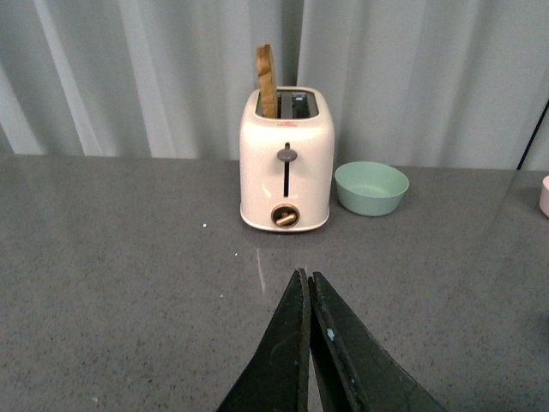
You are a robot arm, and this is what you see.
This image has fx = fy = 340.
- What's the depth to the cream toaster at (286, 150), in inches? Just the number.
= 16.1
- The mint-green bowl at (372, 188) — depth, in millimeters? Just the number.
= 620
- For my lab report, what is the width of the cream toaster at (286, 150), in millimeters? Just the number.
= 122
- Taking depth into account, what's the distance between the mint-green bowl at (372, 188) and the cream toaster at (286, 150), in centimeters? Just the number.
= 26.9
